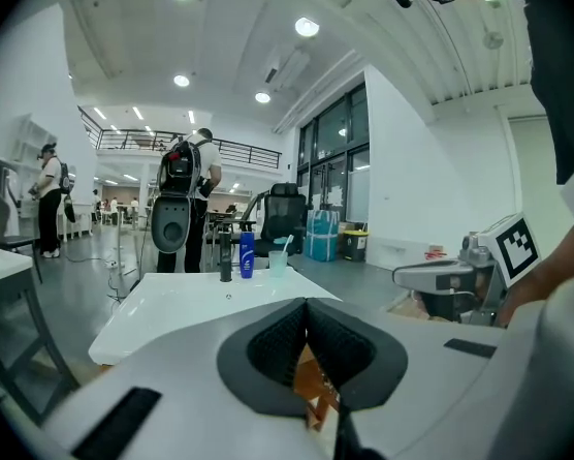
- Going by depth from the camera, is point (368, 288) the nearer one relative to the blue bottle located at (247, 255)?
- No.
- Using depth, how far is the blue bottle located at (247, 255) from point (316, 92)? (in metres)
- ~5.42 m.
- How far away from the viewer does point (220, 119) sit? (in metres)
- ~5.09 m.
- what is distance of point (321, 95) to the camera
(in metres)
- ~3.78 m.
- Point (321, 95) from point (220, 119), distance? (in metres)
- ~3.88 m.
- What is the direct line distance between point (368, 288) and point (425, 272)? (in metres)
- ~1.66 m.
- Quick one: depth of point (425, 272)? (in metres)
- ~0.14 m.
